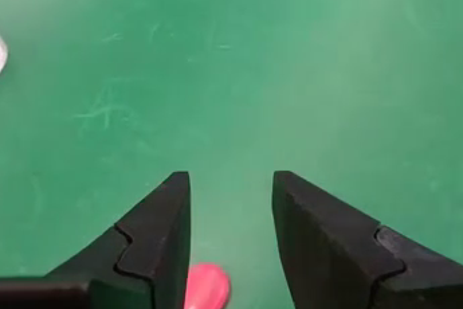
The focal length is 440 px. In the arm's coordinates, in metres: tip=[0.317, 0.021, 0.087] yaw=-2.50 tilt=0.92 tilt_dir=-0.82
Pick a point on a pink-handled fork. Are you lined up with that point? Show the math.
Pink-handled fork: pixel (204, 302)
Going straight down, the gripper lands at: (247, 274)
Offset right in the picture ≈ -0.018 m
Offset up in the picture ≈ -0.011 m
Picture right, in the arm's axes = (cos(yaw), sin(yaw)) = (cos(-2.50), sin(-2.50)) = (-0.801, -0.598)
Picture up, in the arm's axes = (-sin(yaw), cos(yaw)) = (0.598, -0.801)
Move = offset right × picture right + offset up × picture up = -0.018 × (-0.801, -0.598) + (-0.011) × (0.598, -0.801) = (0.008, 0.020) m
Goal = tip + move = (0.317, 0.021) + (0.008, 0.020) = (0.325, 0.041) m
Length of the move = √(0.008² + 0.020²) = 0.022 m
Lined up (within 0.02 m)? 0.022 ≥ 0.02, so no
